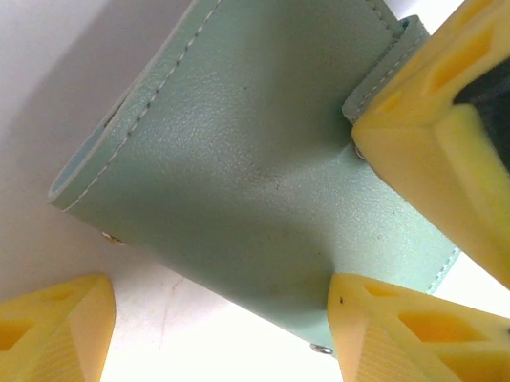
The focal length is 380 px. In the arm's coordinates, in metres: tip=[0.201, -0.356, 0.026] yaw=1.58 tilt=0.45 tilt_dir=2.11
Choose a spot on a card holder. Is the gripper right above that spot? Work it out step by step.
Card holder: pixel (261, 154)
Going straight down, the gripper lands at: (219, 293)
Gap right in the picture ~ 0.005 m
Gap up in the picture ~ 0.037 m
Picture right, in the arm's axes = (cos(yaw), sin(yaw)) = (cos(1.58), sin(1.58)) = (-0.009, 1.000)
Picture up, in the arm's axes = (-sin(yaw), cos(yaw)) = (-1.000, -0.009)
Move = gap right * picture right + gap up * picture up = 0.005 * (-0.009, 1.000) + 0.037 * (-1.000, -0.009) = (-0.037, 0.005) m
Target = tip + move = (0.201, -0.356) + (-0.037, 0.005) = (0.164, -0.351) m
Length of the move = sqrt((-0.037)**2 + 0.005**2) = 0.037 m
Lined up (within 0.02 m)? 0.037 >= 0.02, so no
